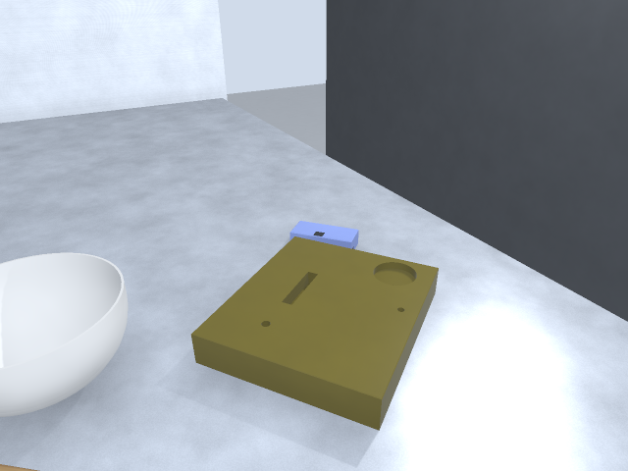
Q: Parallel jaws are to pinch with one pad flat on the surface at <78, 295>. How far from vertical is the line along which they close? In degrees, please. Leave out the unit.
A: 65
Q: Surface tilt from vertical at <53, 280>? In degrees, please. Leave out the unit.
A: 12
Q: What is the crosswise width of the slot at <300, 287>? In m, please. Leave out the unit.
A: 0.009
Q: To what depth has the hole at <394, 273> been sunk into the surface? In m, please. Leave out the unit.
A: 0.006
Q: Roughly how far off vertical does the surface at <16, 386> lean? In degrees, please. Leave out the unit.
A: 5
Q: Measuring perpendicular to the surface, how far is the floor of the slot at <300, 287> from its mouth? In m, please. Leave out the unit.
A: 0.012
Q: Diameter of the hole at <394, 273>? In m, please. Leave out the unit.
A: 0.035
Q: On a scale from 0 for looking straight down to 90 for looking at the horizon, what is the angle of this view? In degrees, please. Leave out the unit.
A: 62
